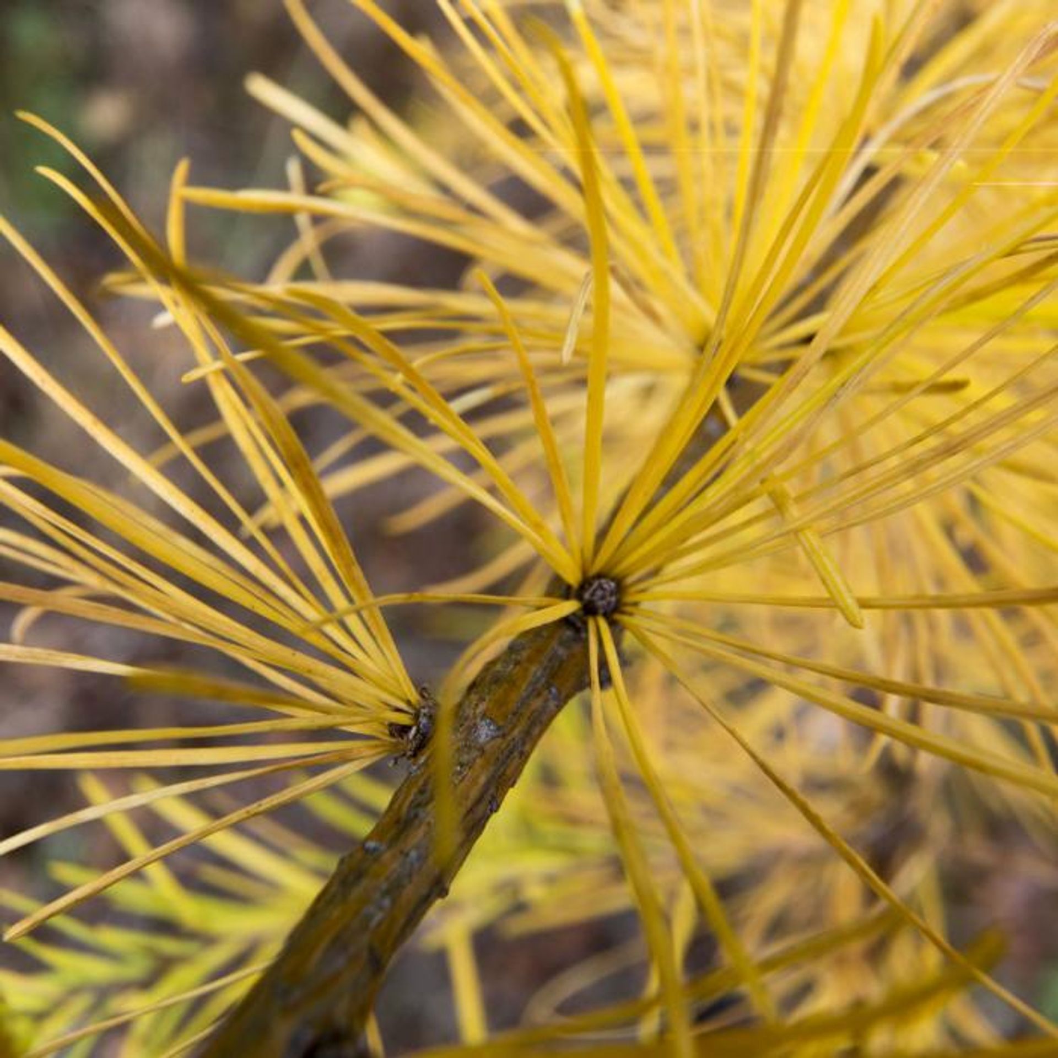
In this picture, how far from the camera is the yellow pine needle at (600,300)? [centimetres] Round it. 8 centimetres
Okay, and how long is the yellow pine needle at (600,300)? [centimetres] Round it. 3 centimetres
